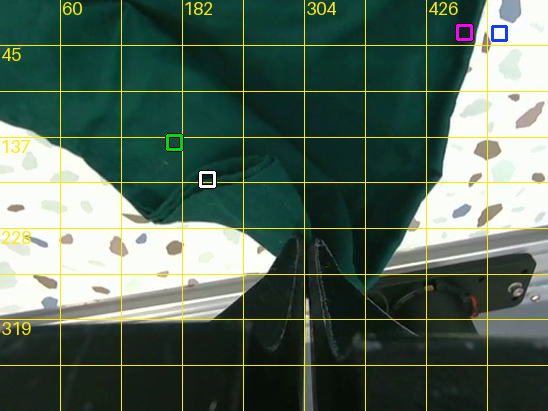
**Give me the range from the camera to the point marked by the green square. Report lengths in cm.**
~24.2 cm

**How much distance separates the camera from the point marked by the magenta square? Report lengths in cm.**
~23.0 cm

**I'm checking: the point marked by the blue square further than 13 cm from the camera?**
Yes

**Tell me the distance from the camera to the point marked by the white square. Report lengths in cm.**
~23.1 cm

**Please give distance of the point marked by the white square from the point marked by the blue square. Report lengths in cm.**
~18.4 cm

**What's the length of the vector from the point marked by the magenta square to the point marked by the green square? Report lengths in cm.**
~16.8 cm

